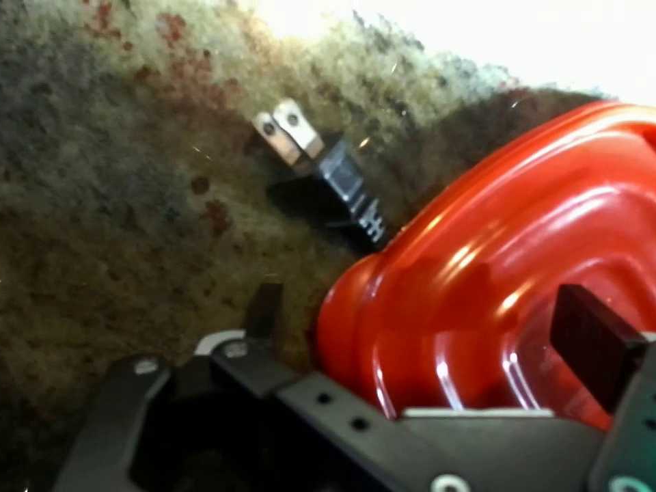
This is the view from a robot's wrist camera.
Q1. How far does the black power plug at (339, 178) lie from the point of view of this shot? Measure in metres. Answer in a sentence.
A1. From the viewpoint of this photo, the black power plug at (339, 178) is 0.139m away.

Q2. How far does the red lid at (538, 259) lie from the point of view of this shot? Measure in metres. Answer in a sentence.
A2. From the viewpoint of this photo, the red lid at (538, 259) is 0.167m away.

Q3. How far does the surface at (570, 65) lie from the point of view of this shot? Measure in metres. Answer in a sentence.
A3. From the viewpoint of this photo, the surface at (570, 65) is 0.176m away.

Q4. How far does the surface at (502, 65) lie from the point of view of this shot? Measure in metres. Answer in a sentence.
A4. From the viewpoint of this photo, the surface at (502, 65) is 0.171m away.

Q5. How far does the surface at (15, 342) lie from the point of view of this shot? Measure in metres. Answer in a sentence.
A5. From the viewpoint of this photo, the surface at (15, 342) is 0.146m away.

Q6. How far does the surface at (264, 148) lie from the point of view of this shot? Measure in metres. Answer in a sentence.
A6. From the viewpoint of this photo, the surface at (264, 148) is 0.157m away.

